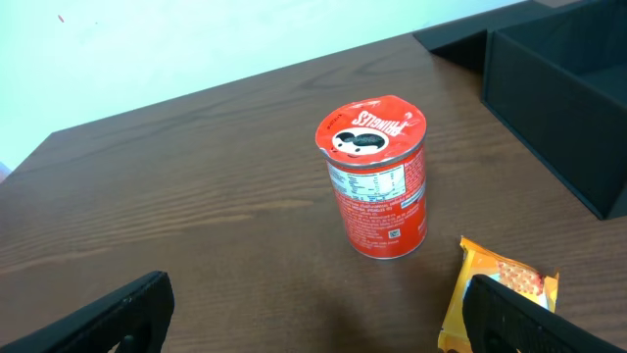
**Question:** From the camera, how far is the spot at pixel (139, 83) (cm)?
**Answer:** 61.5 cm from the camera.

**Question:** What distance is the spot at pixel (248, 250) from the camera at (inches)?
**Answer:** It's about 11.4 in away.

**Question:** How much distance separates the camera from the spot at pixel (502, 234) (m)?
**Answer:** I'd say 0.238 m.

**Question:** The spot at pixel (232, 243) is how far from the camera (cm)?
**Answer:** 29.9 cm or so.

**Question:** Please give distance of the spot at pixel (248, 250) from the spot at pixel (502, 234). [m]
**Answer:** That's roughly 0.209 m.

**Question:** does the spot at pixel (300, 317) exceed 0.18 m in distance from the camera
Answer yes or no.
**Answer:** yes

